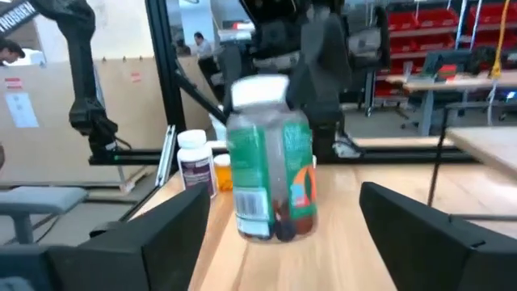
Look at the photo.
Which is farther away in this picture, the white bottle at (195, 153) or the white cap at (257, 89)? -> The white bottle
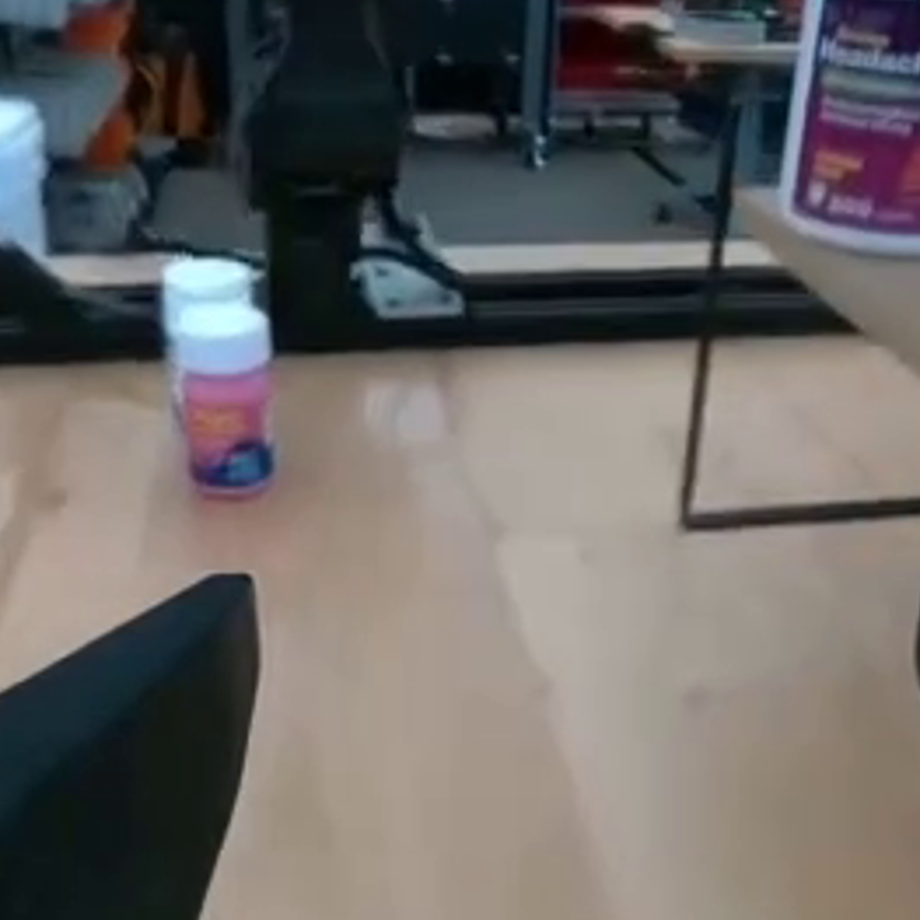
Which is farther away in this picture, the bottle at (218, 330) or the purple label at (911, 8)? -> The bottle
